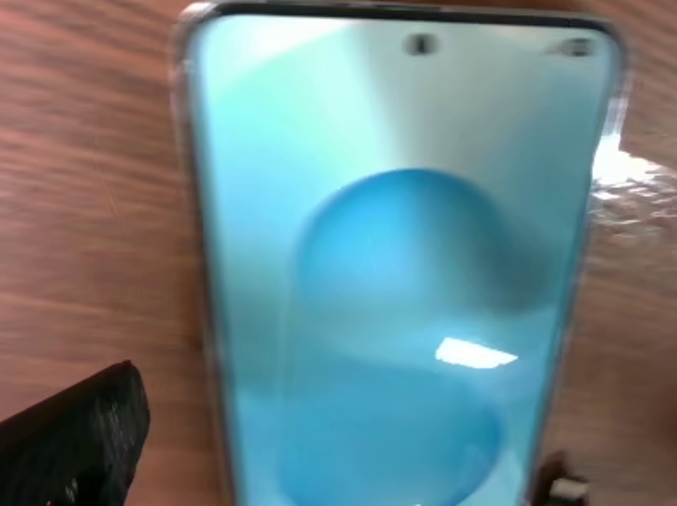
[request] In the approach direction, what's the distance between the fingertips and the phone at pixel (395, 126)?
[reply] 0.015 m more.
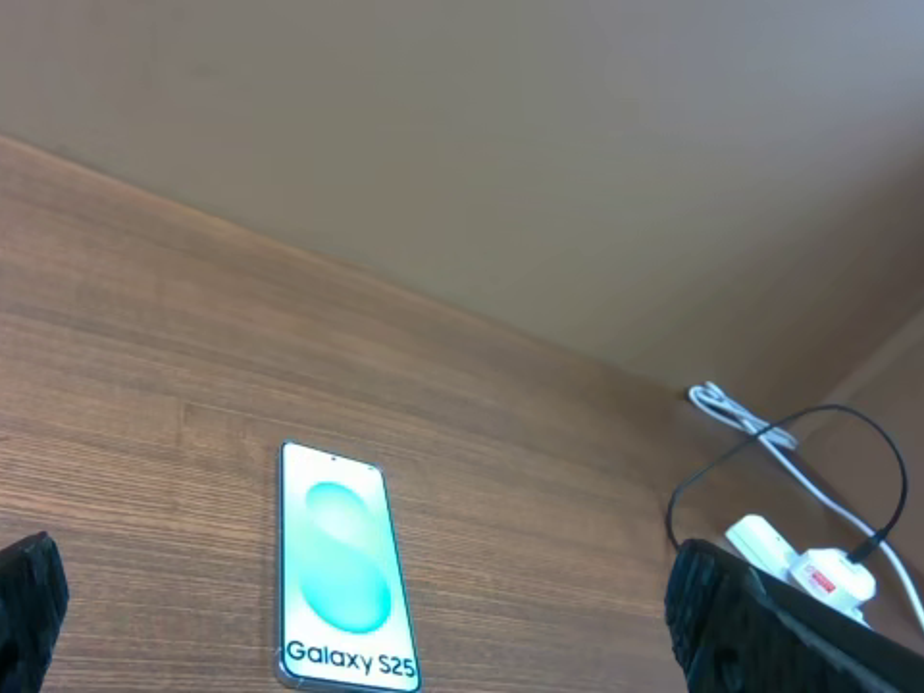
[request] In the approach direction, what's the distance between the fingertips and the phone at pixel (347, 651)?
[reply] 0.122 m more.
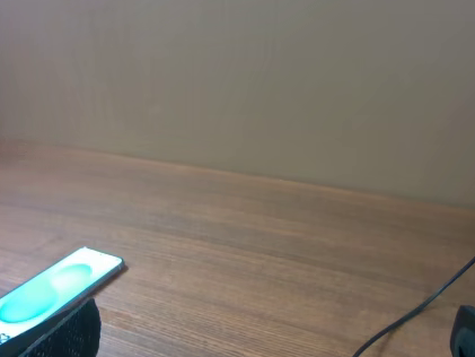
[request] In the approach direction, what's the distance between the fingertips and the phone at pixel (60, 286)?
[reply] 0.221 m more.
